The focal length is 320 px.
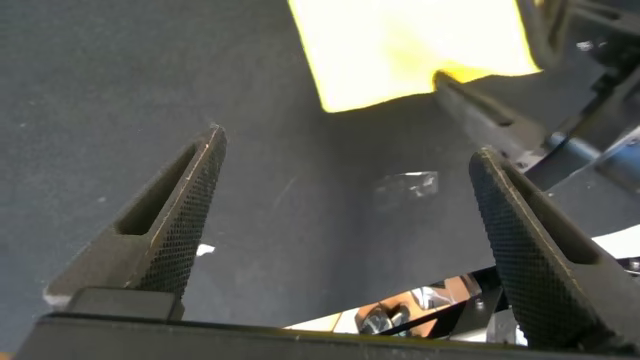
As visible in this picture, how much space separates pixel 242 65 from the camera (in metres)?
0.22

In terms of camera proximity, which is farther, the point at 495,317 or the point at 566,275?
the point at 495,317

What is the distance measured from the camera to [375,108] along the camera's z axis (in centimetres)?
24.8

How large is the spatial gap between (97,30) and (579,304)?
25.7 cm

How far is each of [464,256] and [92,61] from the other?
1.215ft

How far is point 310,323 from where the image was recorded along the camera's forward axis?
36.2 cm

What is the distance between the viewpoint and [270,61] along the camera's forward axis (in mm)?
220

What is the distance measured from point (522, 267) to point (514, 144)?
0.11 meters

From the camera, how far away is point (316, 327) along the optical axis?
1.206 feet

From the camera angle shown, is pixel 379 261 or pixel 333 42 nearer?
pixel 333 42

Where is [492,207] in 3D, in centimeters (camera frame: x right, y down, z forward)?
(5.8, 0.9, 10.4)

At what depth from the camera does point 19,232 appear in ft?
0.84

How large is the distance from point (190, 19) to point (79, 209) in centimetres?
17.3

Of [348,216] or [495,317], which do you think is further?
[495,317]

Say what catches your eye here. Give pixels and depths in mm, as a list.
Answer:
- yellow towel (410,45): 228 mm

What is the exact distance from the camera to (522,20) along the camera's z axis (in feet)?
0.76

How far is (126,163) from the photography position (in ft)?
0.79

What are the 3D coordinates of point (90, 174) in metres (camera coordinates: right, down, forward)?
(-0.168, -0.003, 0.241)
